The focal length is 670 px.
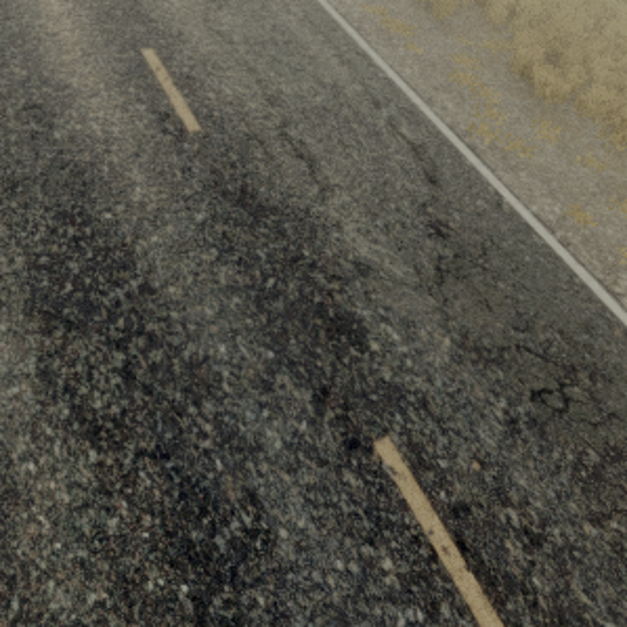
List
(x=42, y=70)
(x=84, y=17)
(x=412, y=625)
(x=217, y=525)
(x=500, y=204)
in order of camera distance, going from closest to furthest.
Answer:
(x=412, y=625), (x=217, y=525), (x=500, y=204), (x=42, y=70), (x=84, y=17)

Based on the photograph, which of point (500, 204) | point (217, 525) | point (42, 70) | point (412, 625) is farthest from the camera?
point (42, 70)

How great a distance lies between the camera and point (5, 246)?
7.56m

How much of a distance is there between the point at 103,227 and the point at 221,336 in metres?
2.10

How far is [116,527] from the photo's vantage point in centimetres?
564

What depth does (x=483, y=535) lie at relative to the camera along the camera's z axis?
5817mm

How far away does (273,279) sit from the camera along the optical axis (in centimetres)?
754

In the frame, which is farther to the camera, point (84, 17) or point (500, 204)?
point (84, 17)

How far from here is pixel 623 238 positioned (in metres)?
9.10

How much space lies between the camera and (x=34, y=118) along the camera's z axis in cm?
905

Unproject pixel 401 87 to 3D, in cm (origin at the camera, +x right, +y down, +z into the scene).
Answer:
(144, -367, 1075)

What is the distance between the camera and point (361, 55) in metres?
11.2

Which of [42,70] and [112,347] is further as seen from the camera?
[42,70]

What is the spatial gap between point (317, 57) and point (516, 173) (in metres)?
3.80

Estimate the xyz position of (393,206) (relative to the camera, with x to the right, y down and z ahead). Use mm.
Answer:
(1048, -1394, 8635)

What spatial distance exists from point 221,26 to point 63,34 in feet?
8.07

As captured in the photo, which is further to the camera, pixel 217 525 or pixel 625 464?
pixel 625 464

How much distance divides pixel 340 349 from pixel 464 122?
5355 millimetres

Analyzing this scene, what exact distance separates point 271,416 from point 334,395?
2.17ft

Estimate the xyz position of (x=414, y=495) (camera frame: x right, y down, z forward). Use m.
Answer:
(0.91, 1.63, 6.00)

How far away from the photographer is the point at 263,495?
5.89 meters

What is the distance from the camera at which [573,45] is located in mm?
11882

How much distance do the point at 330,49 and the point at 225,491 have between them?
807cm
